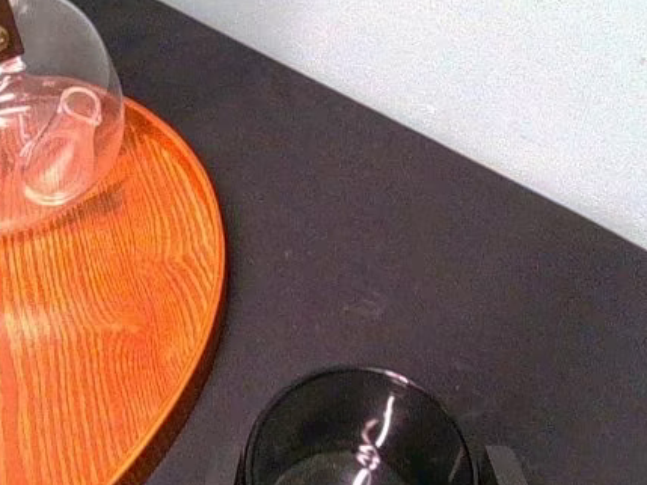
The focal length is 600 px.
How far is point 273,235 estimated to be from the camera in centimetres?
30.5

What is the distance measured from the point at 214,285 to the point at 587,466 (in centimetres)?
17.4

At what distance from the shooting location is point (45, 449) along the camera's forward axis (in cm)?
21.5

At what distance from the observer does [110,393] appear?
0.232 meters

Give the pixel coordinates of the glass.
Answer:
[364,481]

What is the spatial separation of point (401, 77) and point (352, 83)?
0.133ft

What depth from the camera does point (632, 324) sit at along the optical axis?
27.7 centimetres

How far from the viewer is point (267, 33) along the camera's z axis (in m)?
0.422

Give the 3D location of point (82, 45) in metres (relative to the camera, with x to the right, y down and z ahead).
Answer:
(-0.111, -0.091, 0.284)

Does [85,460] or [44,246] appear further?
[44,246]

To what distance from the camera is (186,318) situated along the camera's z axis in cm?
26.0

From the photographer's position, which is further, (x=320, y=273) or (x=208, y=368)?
(x=320, y=273)

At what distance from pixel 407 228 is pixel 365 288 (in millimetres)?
50

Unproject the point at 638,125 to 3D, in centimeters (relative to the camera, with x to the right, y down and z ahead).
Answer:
(15.4, -5.7, 28.8)

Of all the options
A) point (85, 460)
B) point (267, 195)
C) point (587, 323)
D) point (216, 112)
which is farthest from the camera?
point (216, 112)

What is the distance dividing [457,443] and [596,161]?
20.1 centimetres

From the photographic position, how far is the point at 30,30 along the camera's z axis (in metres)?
0.260

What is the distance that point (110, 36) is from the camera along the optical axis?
0.441 m
